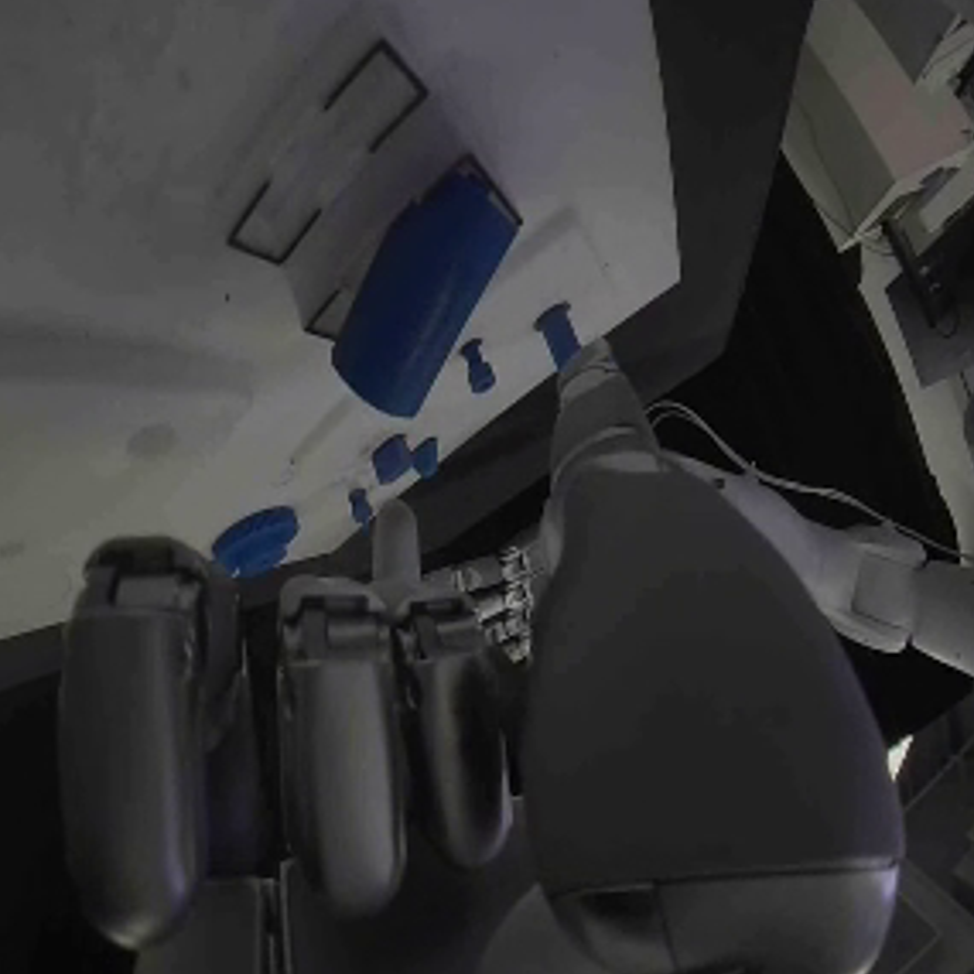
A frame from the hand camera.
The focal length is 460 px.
the blue cylinder at pixel 439,261 width - 2.9 centimeters.
camera depth of the blue cylinder at pixel 439,261 - 11.5 centimeters.
